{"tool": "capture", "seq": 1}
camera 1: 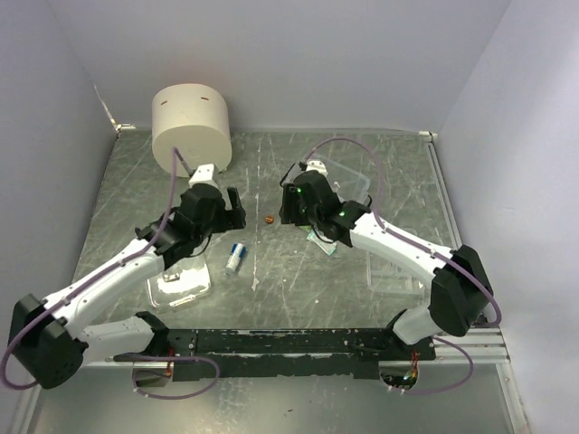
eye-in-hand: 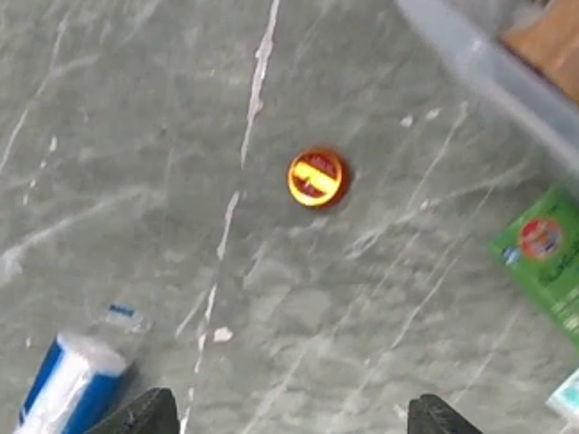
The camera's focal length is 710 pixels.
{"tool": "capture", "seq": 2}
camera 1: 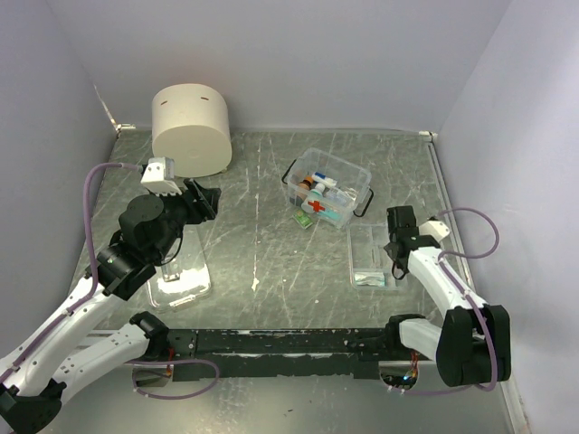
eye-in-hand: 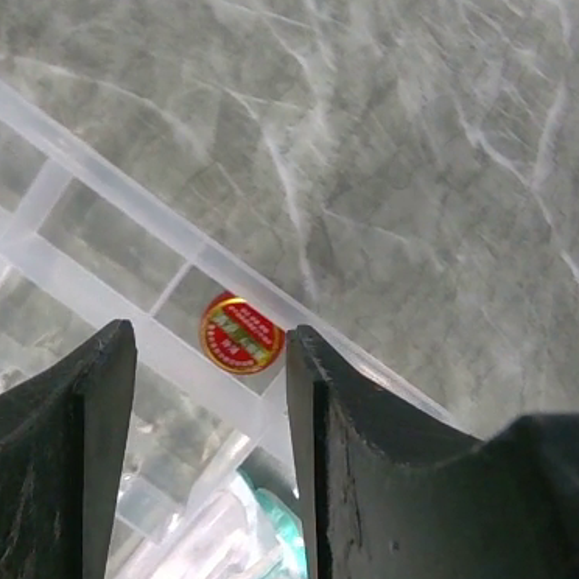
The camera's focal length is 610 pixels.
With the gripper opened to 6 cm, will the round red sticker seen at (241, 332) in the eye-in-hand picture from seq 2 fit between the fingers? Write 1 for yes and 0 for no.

1

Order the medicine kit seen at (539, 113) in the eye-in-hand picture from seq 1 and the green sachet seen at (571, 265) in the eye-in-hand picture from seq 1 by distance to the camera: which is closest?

That's the medicine kit.

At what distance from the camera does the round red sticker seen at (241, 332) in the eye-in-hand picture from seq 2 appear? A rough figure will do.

Somewhere near 18 cm.

